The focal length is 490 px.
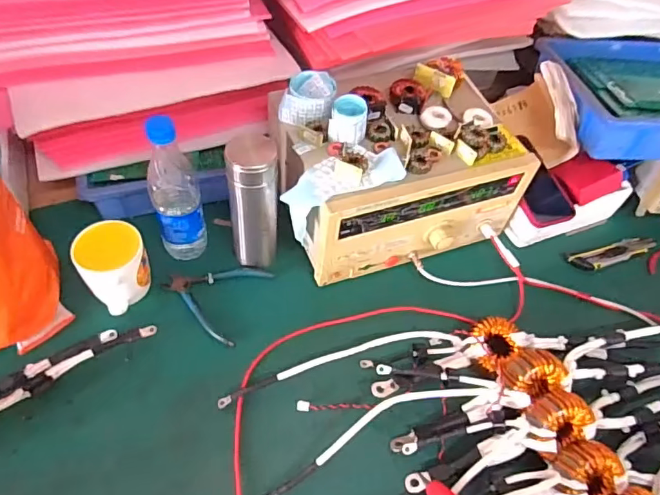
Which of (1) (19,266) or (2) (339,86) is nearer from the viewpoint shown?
(1) (19,266)

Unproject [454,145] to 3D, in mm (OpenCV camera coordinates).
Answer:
(166, -135, 655)

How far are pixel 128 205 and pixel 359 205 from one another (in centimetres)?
35.6

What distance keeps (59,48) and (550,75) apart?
28.56 inches

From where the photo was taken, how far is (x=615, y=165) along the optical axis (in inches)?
30.52

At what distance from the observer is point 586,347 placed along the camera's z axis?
0.620 meters

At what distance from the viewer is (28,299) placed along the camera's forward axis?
23.28 inches

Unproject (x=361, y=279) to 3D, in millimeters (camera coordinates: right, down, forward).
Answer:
(46, 48, 728)

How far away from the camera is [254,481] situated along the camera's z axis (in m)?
0.543

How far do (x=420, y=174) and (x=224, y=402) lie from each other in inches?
14.65

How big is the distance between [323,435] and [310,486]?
0.060 metres

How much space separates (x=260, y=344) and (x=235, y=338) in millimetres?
33

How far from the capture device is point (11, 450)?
1.721 ft

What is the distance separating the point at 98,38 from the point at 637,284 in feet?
2.872

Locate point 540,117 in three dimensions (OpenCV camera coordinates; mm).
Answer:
(347, -214, 815)

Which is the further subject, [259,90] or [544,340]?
[259,90]

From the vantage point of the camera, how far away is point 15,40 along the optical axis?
2.060 ft

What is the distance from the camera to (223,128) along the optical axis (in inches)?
29.96

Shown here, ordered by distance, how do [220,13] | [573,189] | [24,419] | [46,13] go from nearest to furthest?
[24,419] < [46,13] < [220,13] < [573,189]

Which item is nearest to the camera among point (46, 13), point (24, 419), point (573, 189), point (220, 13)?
point (24, 419)

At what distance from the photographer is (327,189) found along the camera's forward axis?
1.946ft

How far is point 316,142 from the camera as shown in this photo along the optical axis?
643 mm

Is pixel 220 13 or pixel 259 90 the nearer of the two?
pixel 220 13
